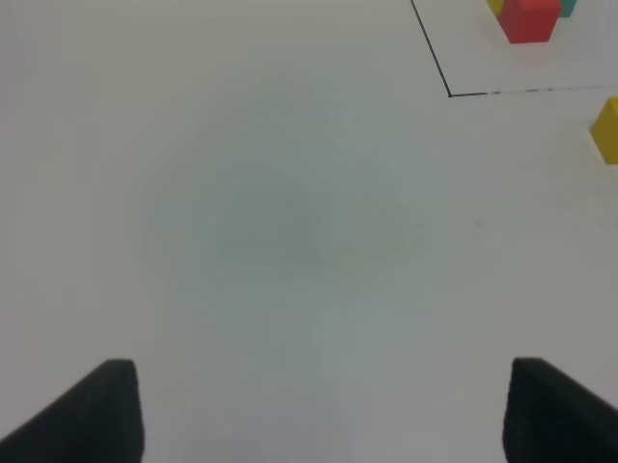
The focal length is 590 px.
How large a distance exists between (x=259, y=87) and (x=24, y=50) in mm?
228

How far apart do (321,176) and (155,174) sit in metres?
0.132

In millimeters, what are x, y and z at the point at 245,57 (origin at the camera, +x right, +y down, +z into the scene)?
(-59, -163, 561)

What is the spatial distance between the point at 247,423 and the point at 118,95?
0.320m

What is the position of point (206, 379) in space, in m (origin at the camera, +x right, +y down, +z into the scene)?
(-0.063, 0.094, 0.366)

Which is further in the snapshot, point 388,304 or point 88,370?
point 388,304

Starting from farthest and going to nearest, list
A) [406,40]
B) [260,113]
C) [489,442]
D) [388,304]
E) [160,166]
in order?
[406,40], [260,113], [160,166], [388,304], [489,442]

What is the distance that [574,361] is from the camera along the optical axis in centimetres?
38.0

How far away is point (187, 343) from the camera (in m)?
0.380

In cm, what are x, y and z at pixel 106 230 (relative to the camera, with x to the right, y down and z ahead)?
(-14.8, 0.1, 43.4)

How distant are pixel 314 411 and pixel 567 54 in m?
0.438

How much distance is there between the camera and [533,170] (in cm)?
48.2

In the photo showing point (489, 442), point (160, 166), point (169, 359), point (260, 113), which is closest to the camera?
point (489, 442)

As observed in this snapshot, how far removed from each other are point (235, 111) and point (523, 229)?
25.8 centimetres

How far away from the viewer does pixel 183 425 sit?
348 millimetres

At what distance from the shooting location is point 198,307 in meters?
0.397

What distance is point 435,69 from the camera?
559 millimetres

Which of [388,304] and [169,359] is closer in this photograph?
[169,359]

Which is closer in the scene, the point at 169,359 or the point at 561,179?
the point at 169,359

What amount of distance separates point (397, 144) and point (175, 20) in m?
0.268

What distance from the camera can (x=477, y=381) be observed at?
370 millimetres

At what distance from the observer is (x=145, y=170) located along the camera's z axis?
472 millimetres

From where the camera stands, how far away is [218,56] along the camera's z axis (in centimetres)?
56.1
